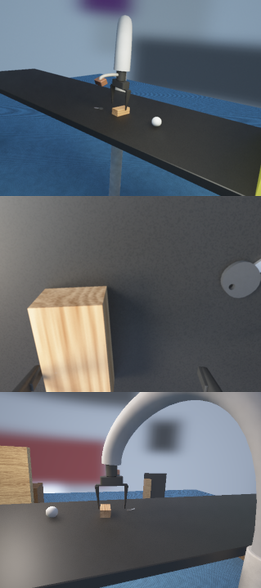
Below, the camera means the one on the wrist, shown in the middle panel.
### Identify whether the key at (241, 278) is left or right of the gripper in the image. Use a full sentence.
To line up with the key at (241, 278), the gripper must shift right.

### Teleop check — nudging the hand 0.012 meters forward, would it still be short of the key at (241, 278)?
Yes

